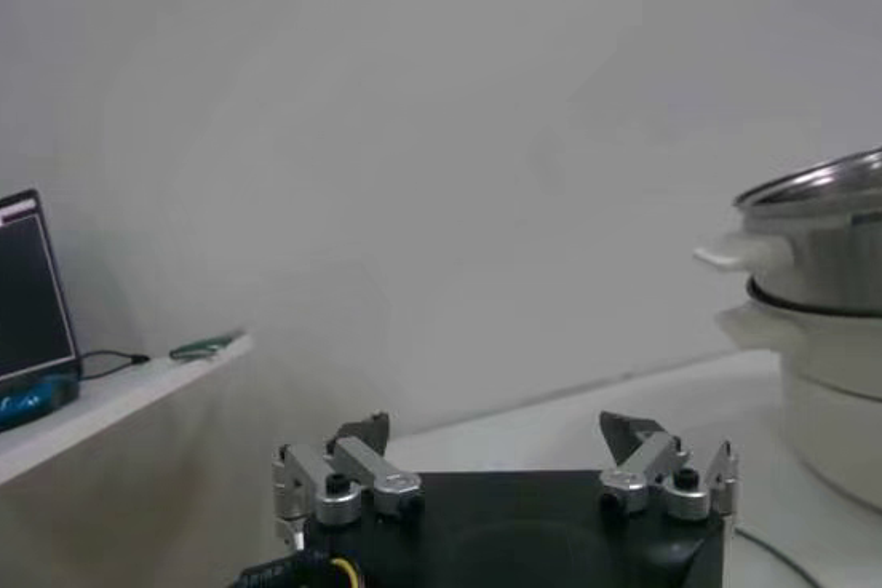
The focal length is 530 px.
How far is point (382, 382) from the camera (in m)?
0.74
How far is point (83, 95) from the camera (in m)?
0.70
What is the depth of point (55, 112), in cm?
70.9
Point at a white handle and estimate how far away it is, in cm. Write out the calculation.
Position in the image: (756, 254)
Opposite edges: (694, 254), (791, 254)
Size in the image = 791 − 694 = 97 px
True size ≈ 6.6 cm
Distance from the camera = focal length × true size / size in the image = 530 × 6.6 / 97 = 36.1 cm
